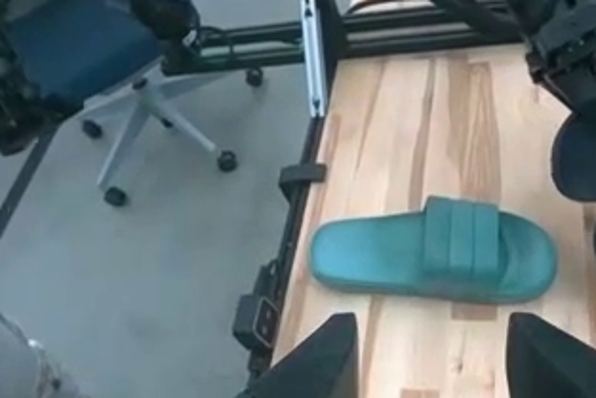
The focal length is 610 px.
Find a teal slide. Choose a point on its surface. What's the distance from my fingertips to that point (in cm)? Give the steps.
Where the fingertips would meet: at (435, 334), depth ≈ 10.9 cm
Teal slide: at (469, 254), depth ≈ 60.2 cm
Forward = object depth − fingertip depth = 60.2 − 10.9 = 49.3 cm
Right of the fingertips ≈ 8.1 cm
Down from the fingertips ≈ 0.5 cm
Distance = √(forward² + right² + down²) = √(49.3² + 8.1² + 0.5²) = 50.0 cm
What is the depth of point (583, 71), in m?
0.51
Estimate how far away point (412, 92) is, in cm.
82.5
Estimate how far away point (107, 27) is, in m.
1.76
